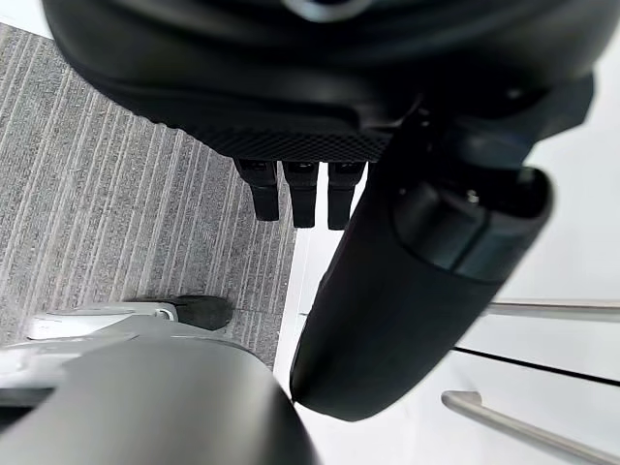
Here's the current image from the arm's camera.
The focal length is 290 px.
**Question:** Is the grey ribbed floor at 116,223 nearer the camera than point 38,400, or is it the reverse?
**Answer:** point 38,400

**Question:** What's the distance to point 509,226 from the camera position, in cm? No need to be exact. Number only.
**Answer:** 4

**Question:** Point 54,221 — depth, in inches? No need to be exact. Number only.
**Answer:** 21

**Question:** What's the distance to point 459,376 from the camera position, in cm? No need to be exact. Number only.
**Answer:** 24

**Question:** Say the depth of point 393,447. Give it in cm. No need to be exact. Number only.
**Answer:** 28

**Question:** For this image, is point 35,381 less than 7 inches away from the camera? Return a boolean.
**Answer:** True

